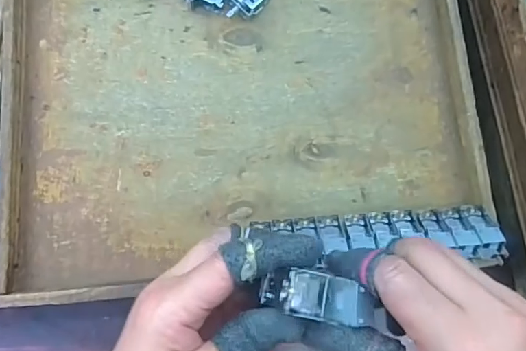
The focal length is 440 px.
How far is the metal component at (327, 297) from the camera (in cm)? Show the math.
Opposite edges: (261, 284), (381, 308)
Actual size ≈ 6.5 cm
Size in pixels = √((381 − 261)² + (308 − 284)²) = 122 px
Distance = focal length × actual size ÷ size in pixels = 440 × 6.5 ÷ 122 = 23.4 cm
